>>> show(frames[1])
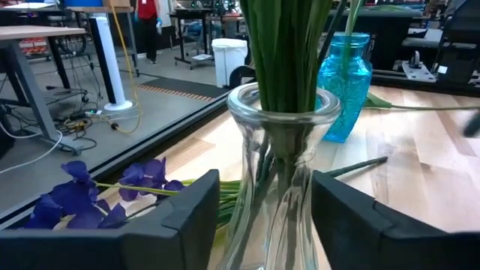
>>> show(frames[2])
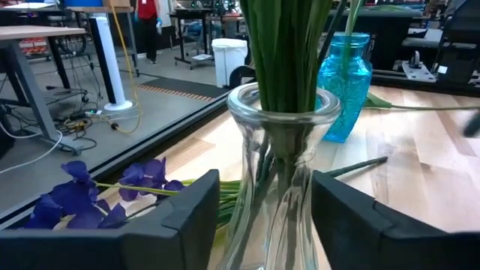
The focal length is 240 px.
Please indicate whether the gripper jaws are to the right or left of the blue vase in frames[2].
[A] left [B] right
[A]
